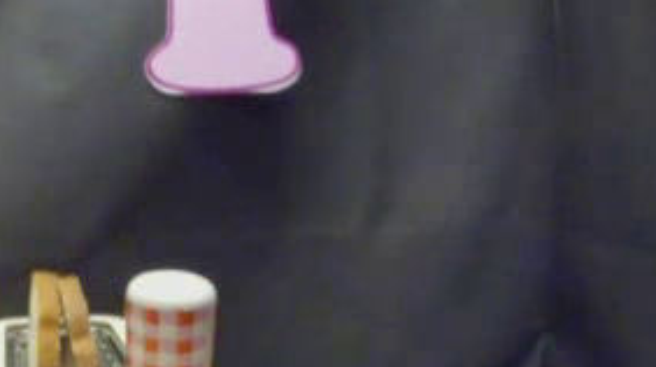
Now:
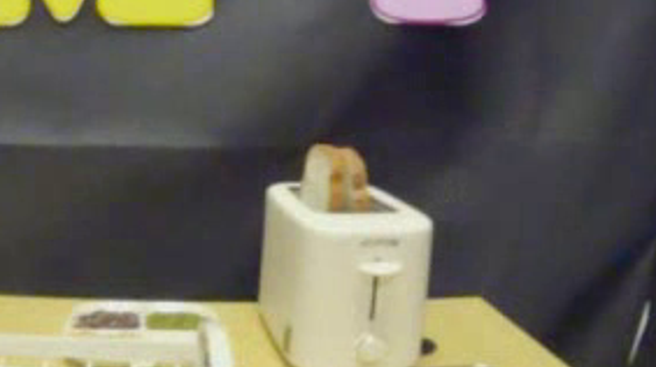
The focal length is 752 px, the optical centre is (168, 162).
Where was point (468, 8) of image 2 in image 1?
[277, 69]
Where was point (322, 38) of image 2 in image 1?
[82, 117]
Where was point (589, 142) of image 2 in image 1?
[448, 231]
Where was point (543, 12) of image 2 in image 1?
[384, 69]
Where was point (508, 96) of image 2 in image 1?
[339, 179]
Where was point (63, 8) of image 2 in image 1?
out of view
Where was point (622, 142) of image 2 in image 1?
[491, 228]
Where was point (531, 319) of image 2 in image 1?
out of view
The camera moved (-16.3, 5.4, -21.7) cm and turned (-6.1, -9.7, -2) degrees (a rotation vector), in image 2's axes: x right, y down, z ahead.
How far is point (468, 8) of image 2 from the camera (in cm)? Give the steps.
Same point in image 1: (277, 69)
Lens distortion: too large to triangulate
Depth ≈ 95.7 cm
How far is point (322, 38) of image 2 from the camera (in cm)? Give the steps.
Same point in image 1: (82, 117)
Lens distortion: too large to triangulate
Depth ≈ 96.1 cm
